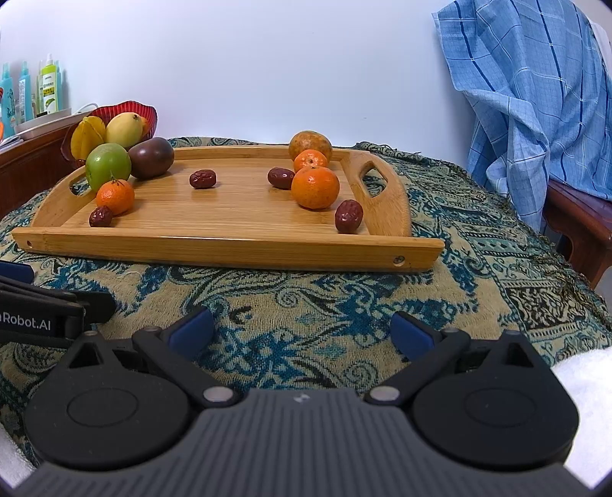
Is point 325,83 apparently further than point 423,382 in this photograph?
Yes

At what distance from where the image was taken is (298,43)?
53.7 centimetres

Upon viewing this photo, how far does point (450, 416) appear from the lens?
0.045 m

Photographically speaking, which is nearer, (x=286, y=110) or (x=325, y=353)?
(x=325, y=353)

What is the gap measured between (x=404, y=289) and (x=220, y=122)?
0.625m

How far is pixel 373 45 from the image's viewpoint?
53.1cm

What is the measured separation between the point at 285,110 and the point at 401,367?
0.628 metres

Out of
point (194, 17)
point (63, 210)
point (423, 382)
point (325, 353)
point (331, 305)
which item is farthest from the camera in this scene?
point (194, 17)

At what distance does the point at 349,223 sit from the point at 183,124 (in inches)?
24.46

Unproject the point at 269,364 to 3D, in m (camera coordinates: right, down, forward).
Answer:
(-0.017, 0.060, 0.132)

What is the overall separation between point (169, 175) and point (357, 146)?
0.401 meters

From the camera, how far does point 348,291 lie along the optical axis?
0.175 meters

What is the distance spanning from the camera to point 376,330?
0.151 metres

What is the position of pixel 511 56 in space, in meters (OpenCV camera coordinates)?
(0.456, -0.412, 0.391)

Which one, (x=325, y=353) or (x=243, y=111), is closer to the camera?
(x=325, y=353)

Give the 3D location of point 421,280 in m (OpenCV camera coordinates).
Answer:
(0.083, 0.025, 0.186)

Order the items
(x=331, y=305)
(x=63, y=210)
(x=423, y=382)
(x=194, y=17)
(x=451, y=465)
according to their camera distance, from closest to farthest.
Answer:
(x=451, y=465) < (x=423, y=382) < (x=331, y=305) < (x=63, y=210) < (x=194, y=17)

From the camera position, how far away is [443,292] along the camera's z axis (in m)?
0.176

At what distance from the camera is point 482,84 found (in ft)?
1.547

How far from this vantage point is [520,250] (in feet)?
0.769

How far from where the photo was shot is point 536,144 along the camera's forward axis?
0.375 m

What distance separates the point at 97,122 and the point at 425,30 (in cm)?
73.2

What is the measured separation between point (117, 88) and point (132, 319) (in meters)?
0.752
